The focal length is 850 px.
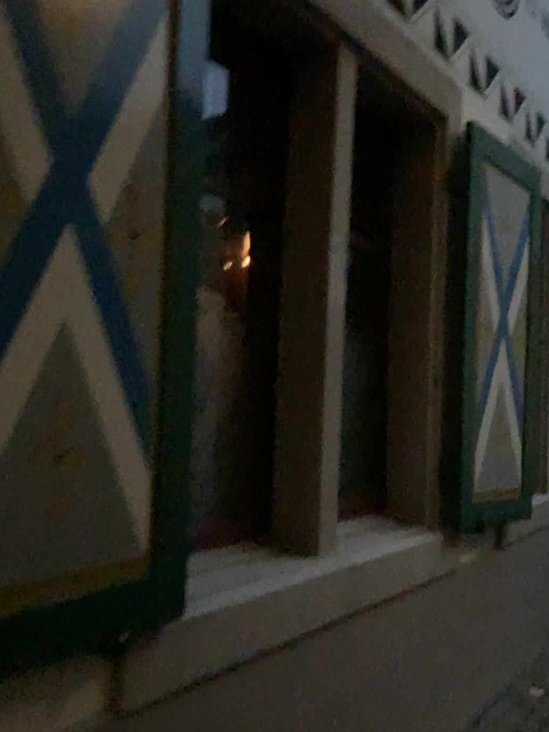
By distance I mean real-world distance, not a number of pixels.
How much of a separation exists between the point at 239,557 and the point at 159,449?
29.3 inches

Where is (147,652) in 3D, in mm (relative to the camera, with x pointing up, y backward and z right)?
(-587, -1715, -259)

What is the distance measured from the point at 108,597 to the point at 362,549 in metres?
1.28

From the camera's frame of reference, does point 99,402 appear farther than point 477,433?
No

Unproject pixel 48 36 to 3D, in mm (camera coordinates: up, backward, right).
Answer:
(548, -1405, -376)

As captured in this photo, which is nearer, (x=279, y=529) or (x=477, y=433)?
(x=279, y=529)

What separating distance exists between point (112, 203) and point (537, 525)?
3466mm

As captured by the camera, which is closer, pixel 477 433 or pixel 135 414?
pixel 135 414

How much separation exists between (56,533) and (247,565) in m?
0.93

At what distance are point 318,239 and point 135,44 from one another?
1.00 metres

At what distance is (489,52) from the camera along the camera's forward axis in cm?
374

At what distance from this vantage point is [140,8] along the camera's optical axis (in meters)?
1.61

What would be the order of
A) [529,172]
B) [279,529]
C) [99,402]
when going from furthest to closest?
[529,172] → [279,529] → [99,402]

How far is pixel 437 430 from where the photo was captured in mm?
3154

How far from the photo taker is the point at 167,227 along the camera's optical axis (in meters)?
1.69

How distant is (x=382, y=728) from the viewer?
107 inches

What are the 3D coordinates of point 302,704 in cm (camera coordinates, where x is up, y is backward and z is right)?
(-91, -227, 8)

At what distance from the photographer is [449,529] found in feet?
10.4

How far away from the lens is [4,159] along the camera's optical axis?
4.36 feet

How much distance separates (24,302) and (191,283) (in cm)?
47

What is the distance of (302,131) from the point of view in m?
2.53

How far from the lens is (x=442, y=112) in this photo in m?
3.19

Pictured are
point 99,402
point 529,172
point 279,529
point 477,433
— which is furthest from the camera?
point 529,172
